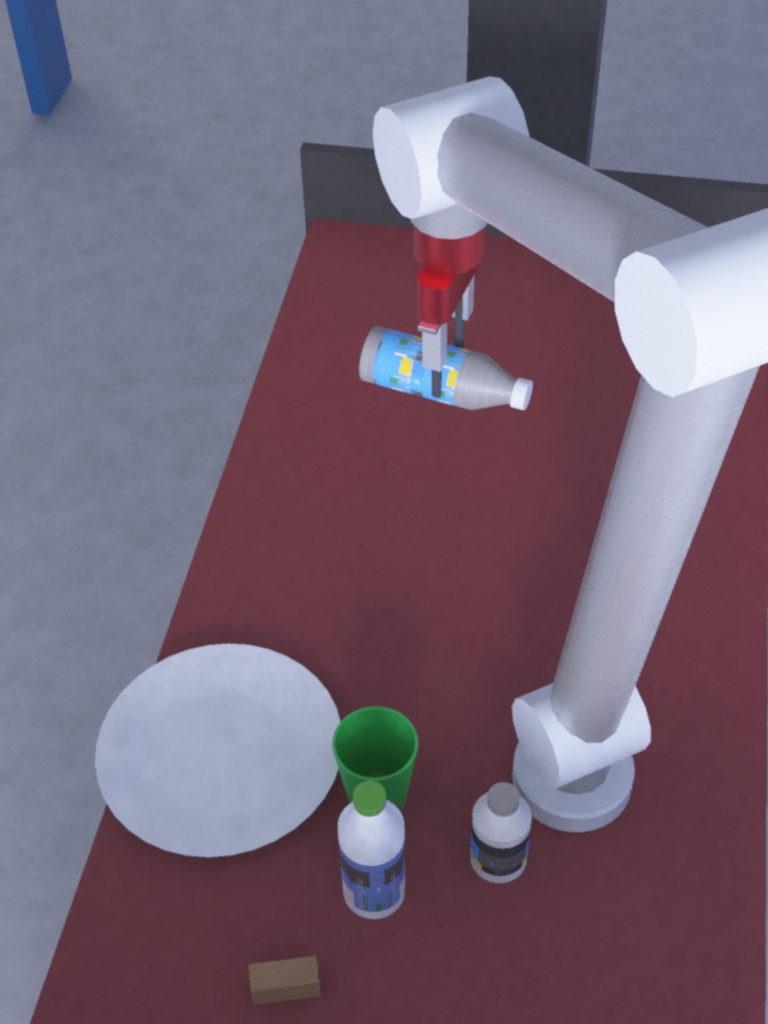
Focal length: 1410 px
What's the z-distance of the plate at (218, 750) from the camera, in centimetres? Number only.
152
I need to know if the block at (284, 980) is closer than 200 cm to the camera.
Yes.
Compare the depth of the bottle at (500, 834) and pixel (661, 345). Which is farther?
bottle at (500, 834)
From this vantage point, how far off is pixel (192, 718), in centimetres? Number only.
155
Kindly provide the distance between the bottle at (500, 834) and the block at (284, 980). Give it in centimetres. Number only.
24
How much distance lies between pixel (354, 54) and the plate at (218, 750), point to point, in centimetres? Number only.
287
